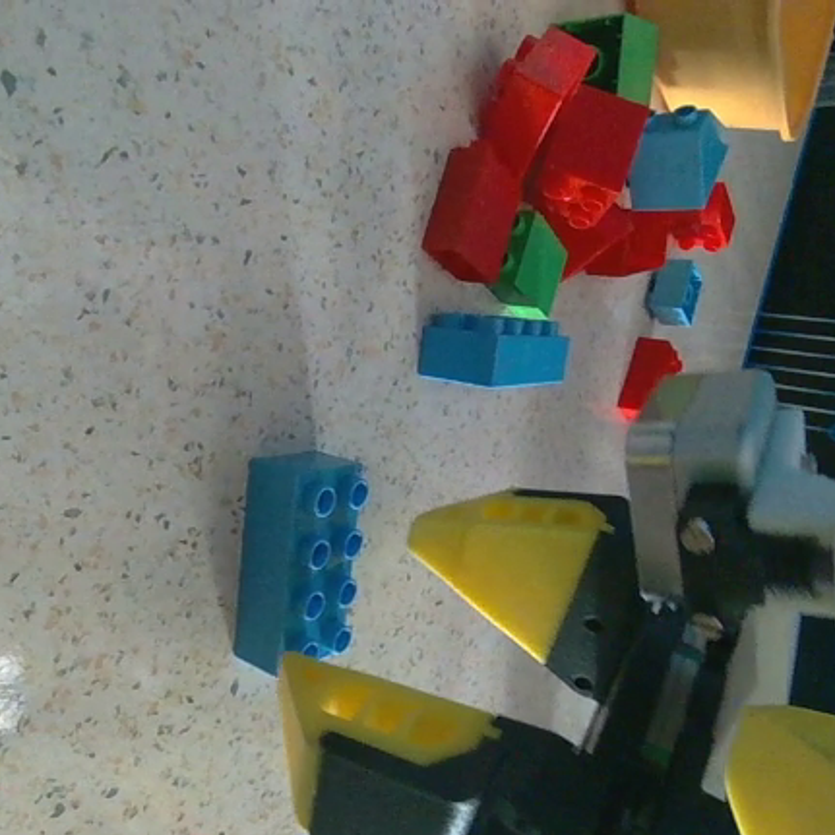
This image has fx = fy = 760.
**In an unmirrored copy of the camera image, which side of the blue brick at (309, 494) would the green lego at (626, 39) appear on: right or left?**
right

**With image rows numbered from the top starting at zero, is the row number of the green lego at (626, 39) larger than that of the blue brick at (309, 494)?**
no

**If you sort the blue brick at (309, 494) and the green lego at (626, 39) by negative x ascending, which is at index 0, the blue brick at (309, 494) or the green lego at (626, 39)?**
the green lego

